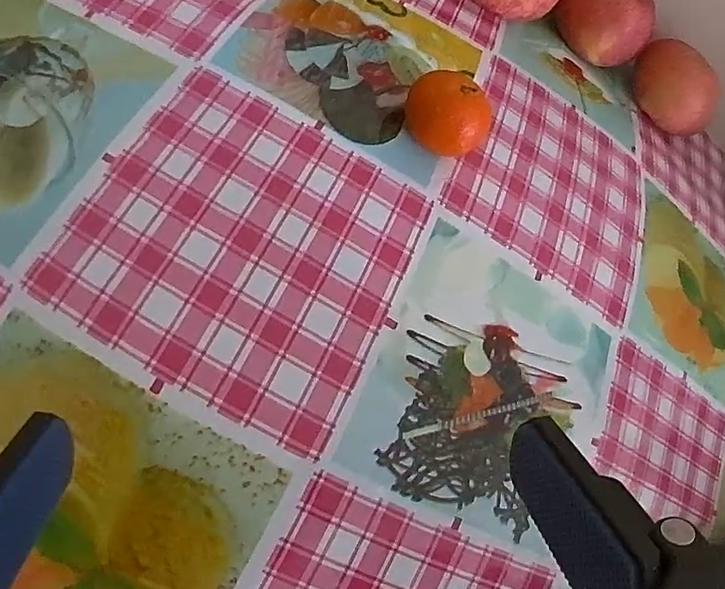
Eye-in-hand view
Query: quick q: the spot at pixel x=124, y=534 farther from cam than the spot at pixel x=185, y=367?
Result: nope
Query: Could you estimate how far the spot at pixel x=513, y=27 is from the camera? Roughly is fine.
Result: The camera is 0.31 m from the spot at pixel x=513, y=27.
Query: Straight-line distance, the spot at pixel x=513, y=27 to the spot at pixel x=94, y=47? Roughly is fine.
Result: roughly 0.26 m
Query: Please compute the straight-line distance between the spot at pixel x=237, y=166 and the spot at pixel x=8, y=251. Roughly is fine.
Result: They're about 0.09 m apart.
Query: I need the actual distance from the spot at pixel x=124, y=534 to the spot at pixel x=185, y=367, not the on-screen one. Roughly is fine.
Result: The distance is about 0.06 m.
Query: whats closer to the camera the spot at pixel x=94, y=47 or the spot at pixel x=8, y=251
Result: That would be the spot at pixel x=8, y=251.
